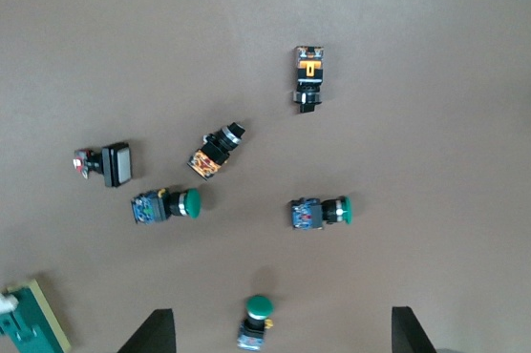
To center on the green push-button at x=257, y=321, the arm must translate left.
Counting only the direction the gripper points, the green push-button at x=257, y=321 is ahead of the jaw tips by 34 centimeters.
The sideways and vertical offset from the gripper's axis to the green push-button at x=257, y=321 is 6 centimeters to the left and 18 centimeters down.
